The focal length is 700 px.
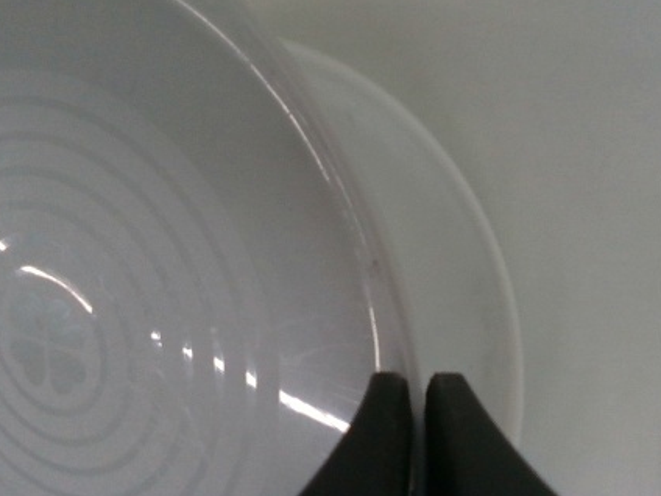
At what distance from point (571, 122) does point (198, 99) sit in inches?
3.83

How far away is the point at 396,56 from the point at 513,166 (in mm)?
45

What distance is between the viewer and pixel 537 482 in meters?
0.08

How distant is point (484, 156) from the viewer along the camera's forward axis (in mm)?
190

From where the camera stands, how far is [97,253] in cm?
14.9

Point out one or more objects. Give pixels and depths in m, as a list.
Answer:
- grey bowl [116, 270]: 0.148 m

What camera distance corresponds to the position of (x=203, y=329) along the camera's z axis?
146mm

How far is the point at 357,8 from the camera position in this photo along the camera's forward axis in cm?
19.7

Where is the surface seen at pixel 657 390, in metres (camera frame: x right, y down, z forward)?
(0.083, 0.036, 0.176)

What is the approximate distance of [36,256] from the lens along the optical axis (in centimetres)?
15.2

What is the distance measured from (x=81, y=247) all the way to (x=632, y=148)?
133 millimetres

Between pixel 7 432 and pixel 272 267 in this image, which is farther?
pixel 7 432

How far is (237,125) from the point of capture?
0.14 meters

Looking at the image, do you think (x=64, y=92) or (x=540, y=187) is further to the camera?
(x=540, y=187)

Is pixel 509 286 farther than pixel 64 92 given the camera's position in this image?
Yes

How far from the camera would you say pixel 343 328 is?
0.14m

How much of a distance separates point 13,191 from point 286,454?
0.08 m

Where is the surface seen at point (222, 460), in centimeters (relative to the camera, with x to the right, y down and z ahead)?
(-2.2, 4.4, 14.9)
